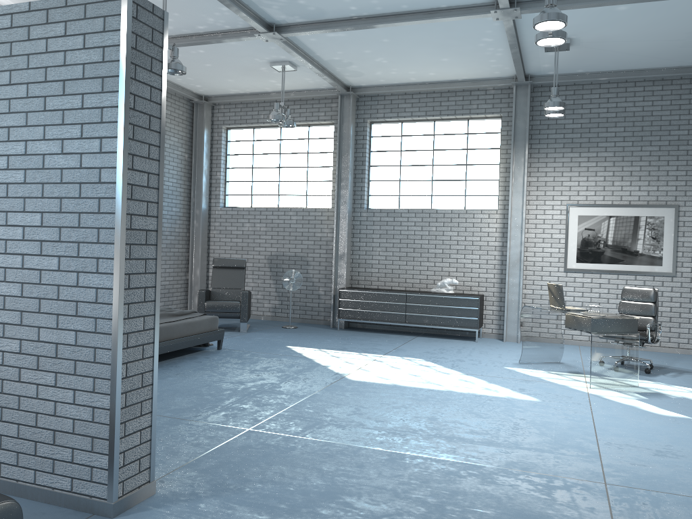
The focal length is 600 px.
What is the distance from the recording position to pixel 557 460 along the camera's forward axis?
12.7 ft

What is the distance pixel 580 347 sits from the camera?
344 inches

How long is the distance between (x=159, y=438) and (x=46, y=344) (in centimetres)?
133

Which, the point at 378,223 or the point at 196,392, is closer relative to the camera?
the point at 196,392

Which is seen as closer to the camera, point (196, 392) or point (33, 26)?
point (33, 26)

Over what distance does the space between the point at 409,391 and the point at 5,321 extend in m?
3.59

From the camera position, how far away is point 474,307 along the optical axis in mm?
8942

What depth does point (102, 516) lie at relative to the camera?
9.36 ft

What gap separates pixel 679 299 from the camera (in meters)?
8.50

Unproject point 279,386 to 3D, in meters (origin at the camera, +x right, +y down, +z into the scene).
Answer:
(-0.63, 1.20, 5.66)

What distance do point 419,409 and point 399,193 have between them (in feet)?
18.3

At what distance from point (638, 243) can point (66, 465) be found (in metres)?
8.10

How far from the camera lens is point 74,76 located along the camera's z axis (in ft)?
9.56

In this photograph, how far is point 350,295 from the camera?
9.62 m

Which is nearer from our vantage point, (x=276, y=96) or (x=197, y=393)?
(x=197, y=393)

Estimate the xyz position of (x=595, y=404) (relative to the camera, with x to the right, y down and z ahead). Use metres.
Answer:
(2.24, 1.30, 5.38)

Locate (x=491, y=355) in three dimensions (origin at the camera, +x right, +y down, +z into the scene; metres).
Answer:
(1.90, 1.25, 7.83)

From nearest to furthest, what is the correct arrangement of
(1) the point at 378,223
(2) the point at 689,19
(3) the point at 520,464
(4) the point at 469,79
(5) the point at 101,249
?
(5) the point at 101,249
(3) the point at 520,464
(2) the point at 689,19
(4) the point at 469,79
(1) the point at 378,223

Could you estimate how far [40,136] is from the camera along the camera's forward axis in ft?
9.80

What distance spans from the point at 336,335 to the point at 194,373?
3.33 m

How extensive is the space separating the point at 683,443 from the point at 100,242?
163 inches

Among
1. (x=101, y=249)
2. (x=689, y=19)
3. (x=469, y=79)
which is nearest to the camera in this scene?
(x=101, y=249)

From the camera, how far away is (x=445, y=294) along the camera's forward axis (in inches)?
360
